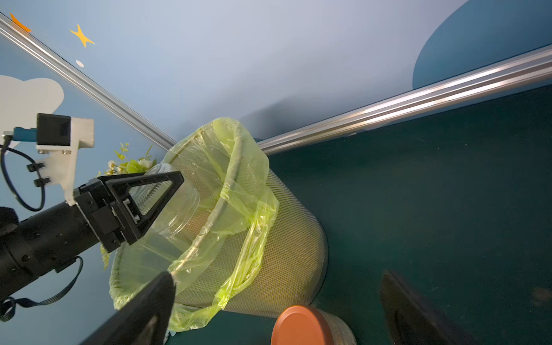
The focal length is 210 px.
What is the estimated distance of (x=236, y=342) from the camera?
451mm

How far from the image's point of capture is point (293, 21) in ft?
1.189

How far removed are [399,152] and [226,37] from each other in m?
0.416

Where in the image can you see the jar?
(177, 209)

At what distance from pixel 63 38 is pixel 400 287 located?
83.0 cm

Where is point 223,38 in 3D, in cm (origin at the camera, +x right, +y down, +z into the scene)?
(-10.7, -25.7, 42.3)

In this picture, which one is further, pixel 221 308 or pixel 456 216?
pixel 456 216

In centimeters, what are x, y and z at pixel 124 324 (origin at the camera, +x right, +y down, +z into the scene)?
(-4.8, 4.5, 6.8)

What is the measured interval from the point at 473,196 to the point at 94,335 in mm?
448

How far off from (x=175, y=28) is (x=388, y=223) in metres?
0.555

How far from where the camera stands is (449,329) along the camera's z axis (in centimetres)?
6.6

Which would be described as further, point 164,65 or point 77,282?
point 77,282

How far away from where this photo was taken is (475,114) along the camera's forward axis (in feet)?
1.278

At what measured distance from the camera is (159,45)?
477 mm

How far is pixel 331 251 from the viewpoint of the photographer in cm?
42.9

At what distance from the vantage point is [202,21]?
404 millimetres

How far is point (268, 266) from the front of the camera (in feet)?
1.021
